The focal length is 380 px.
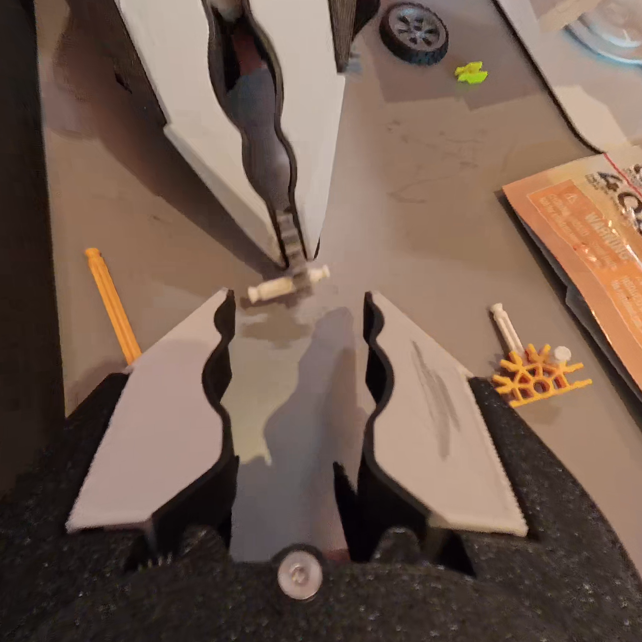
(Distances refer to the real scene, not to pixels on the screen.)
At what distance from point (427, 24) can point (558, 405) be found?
0.244 metres

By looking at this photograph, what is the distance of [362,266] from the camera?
18.7cm

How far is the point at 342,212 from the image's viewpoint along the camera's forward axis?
195 mm

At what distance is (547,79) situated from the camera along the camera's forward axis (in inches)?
10.44

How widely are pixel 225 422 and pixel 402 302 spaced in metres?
0.127

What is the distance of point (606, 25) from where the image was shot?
286mm

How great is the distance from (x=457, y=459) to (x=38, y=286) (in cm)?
15.3

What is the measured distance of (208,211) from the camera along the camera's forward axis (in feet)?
0.580

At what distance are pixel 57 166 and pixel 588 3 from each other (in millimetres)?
251

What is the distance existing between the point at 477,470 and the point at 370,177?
17.2 cm

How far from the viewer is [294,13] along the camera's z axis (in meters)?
0.120

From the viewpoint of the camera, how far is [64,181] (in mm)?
164

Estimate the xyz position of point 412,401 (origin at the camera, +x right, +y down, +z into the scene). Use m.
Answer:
(0.020, 0.018, 0.086)

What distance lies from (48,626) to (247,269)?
0.142 m

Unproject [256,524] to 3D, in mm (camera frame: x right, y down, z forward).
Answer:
(-25, 76, 138)

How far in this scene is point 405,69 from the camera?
242mm

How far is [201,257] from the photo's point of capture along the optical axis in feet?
0.552

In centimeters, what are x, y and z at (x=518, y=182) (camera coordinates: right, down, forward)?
(11.1, -7.8, 22.3)

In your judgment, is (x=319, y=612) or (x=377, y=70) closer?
(x=319, y=612)
